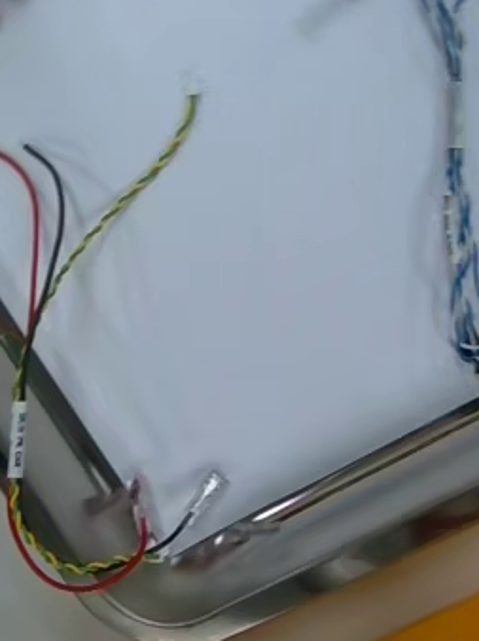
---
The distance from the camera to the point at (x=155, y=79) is 24.4 centimetres.
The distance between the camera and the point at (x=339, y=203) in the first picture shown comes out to 24.2 centimetres.
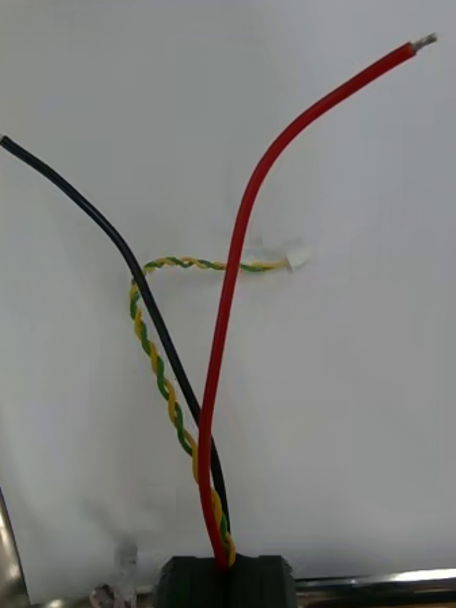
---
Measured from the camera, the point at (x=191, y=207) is 14.2 centimetres away.
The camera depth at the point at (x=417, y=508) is 16.2 centimetres.
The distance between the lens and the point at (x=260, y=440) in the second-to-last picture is 26.3 centimetres.
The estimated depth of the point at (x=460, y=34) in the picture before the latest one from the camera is 22.6 centimetres.
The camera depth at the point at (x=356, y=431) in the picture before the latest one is 25.6 centimetres.
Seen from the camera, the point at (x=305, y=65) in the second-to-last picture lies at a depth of 23.5 centimetres.
